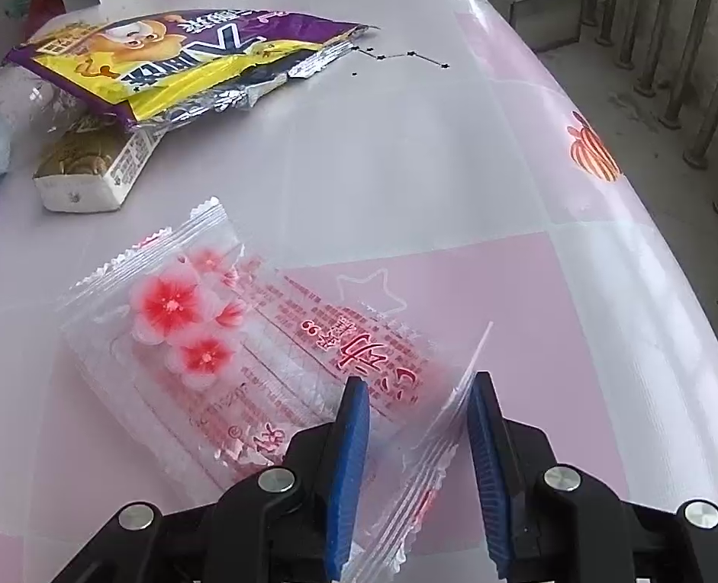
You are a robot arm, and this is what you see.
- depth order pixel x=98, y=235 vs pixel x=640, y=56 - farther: pixel x=640, y=56
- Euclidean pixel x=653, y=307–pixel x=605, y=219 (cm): 4.0
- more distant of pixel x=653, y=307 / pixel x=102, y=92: pixel x=102, y=92
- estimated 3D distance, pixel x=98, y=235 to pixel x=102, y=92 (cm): 6.6
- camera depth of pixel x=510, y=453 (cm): 8.0
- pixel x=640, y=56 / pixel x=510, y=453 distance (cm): 134.7
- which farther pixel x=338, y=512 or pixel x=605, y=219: pixel x=605, y=219
